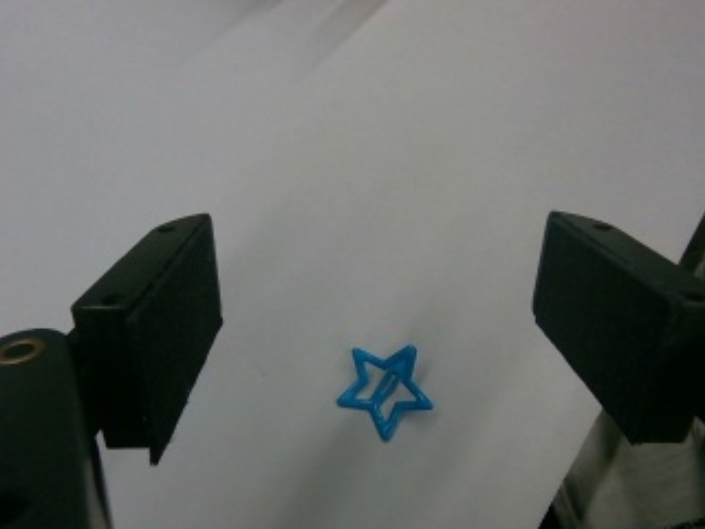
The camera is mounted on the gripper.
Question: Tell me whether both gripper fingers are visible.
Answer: Yes, both gripper fingers are visible.

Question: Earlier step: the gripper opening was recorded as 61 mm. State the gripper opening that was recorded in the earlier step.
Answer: The recorded gripper opening was 61 mm.

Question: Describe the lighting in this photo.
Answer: Dim, with soft shadows

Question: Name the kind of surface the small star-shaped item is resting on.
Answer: A plain whitish surface

Question: camera to the small blue star-shaped clip at (384, 391) distance pls
[mm] Return JSON.
Answer: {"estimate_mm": 164}

